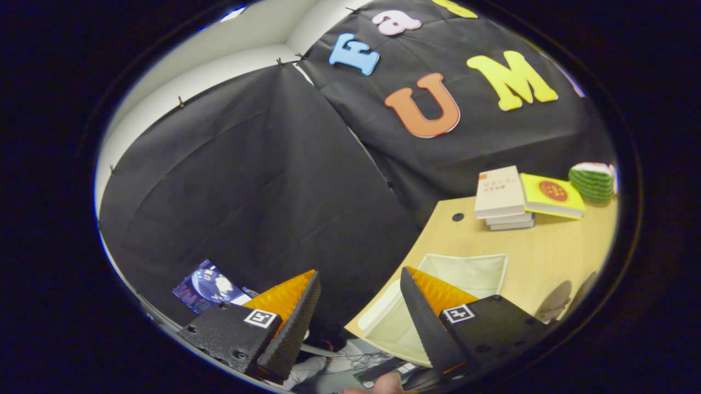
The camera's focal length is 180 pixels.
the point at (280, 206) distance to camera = 0.857 meters
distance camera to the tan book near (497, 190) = 0.485 meters
